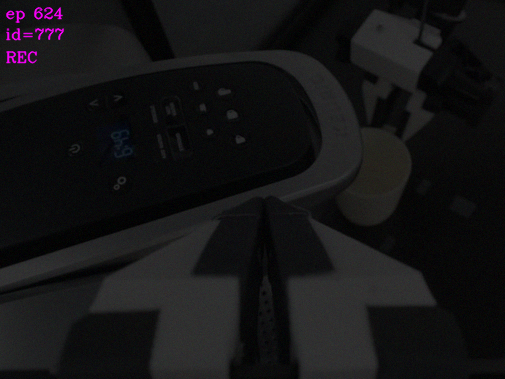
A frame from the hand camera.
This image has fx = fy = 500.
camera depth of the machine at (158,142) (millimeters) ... 244
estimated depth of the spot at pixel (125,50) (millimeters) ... 308
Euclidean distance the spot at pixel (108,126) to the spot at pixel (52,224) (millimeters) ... 55
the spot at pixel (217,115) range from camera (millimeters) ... 254
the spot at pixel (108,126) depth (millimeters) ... 249
